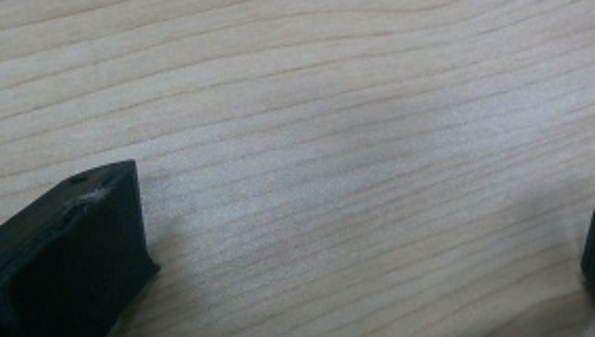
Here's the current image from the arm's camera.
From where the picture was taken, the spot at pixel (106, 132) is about 11.4 cm away.
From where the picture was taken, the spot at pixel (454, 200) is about 10.3 cm away.
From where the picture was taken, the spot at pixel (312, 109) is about 11.4 cm away.
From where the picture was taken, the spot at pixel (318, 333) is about 9.3 cm away.
